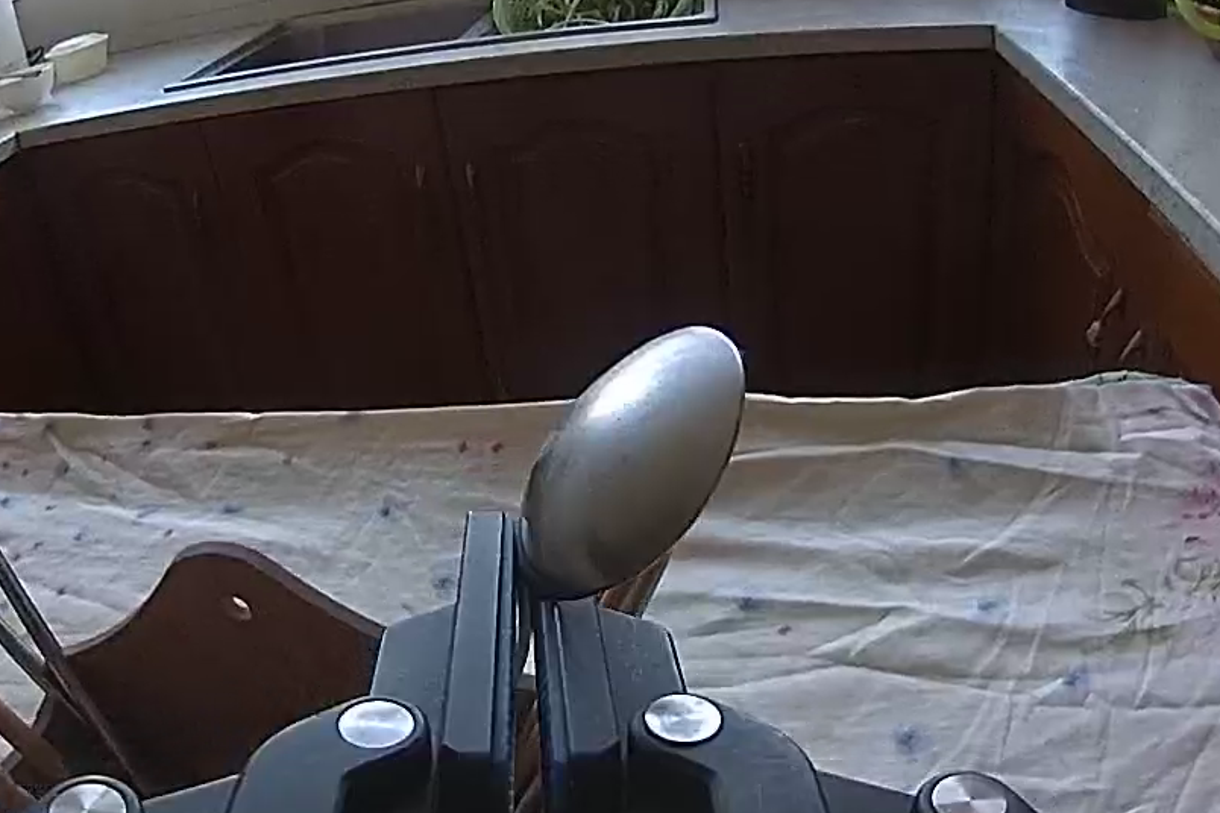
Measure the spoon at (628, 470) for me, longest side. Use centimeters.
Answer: About 3.8 cm.
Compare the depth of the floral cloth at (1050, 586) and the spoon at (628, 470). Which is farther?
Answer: The floral cloth.
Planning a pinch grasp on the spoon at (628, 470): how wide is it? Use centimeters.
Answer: About 1.9 cm.
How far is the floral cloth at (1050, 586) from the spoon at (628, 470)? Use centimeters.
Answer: About 35.1 cm.
